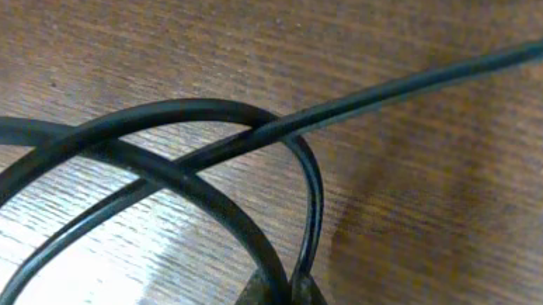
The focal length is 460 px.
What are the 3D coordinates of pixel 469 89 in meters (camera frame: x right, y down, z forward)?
(0.040, -0.013, 0.091)

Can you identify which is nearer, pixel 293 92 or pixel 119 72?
pixel 293 92

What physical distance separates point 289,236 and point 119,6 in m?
0.08

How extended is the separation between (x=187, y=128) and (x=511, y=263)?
0.266ft

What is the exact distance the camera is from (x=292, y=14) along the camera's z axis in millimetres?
105

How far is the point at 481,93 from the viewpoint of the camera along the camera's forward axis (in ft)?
0.29

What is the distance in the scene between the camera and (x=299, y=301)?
78mm

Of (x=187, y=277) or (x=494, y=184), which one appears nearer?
(x=494, y=184)

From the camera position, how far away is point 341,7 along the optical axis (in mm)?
100

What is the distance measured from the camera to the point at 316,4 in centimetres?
10.3

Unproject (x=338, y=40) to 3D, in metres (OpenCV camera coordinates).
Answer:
(0.015, -0.025, 0.101)

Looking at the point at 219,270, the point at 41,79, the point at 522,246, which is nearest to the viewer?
the point at 522,246

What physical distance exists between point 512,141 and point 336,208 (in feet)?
0.13

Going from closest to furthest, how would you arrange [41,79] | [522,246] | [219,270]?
[522,246] → [219,270] → [41,79]

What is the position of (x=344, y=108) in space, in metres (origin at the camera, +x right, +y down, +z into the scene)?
(0.016, -0.010, 0.100)

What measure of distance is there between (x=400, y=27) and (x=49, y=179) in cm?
11.3

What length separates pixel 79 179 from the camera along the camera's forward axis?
0.454ft

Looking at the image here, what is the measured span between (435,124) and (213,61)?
56 millimetres

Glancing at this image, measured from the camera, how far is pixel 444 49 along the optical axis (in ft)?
0.30

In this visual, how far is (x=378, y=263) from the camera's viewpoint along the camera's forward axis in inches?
4.02

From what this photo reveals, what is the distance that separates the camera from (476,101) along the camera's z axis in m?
0.09

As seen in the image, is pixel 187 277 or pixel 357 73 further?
pixel 187 277
